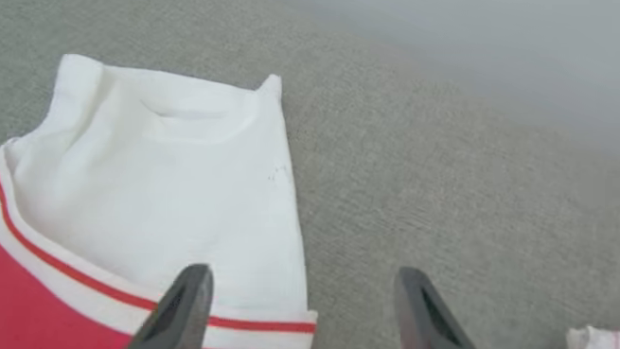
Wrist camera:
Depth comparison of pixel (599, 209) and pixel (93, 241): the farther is pixel (599, 209).
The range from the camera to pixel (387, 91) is 10.6 inches.
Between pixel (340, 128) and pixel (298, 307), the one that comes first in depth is pixel (298, 307).
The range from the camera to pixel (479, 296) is 8.3 inches.
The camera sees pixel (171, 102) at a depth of 9.0 inches.
